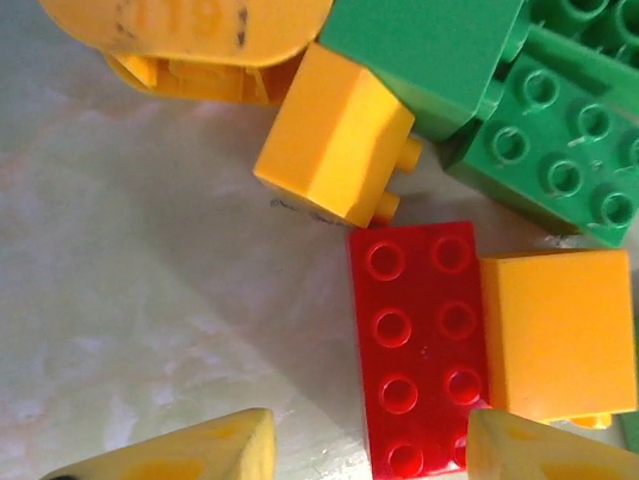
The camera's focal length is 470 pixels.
* **range to the orange brick at (x=558, y=332) from gripper tips:** 47 millimetres
* **the red brick at (x=415, y=350) side-to-side offset:** 11 millimetres right
